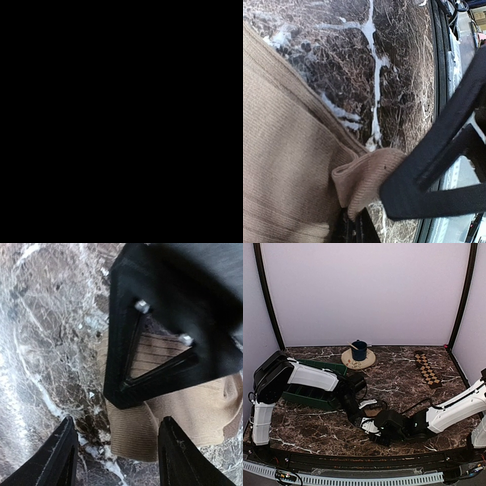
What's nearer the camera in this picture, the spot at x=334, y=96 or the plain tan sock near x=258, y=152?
the plain tan sock near x=258, y=152
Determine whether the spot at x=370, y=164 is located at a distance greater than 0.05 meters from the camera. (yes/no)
yes
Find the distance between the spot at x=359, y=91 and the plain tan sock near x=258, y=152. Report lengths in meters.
around 0.069 meters
